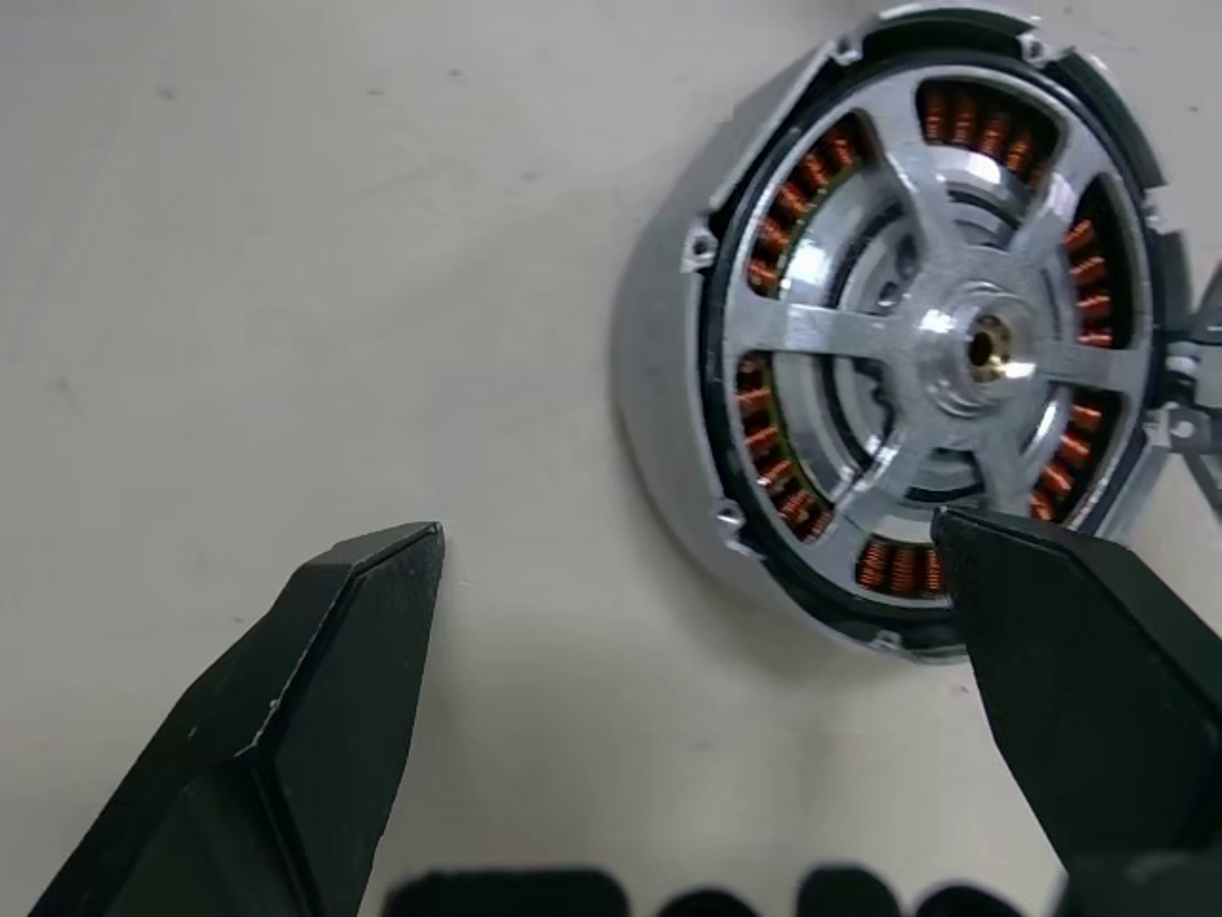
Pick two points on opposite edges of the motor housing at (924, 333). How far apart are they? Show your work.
True span ≈ 9.1 cm
Edges: (645, 490), (1152, 206)
Apparent span = √((1152 - 645)² + (490 - 206)²) = 581 px
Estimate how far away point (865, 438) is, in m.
0.11
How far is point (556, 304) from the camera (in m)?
0.12
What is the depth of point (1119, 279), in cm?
11.8
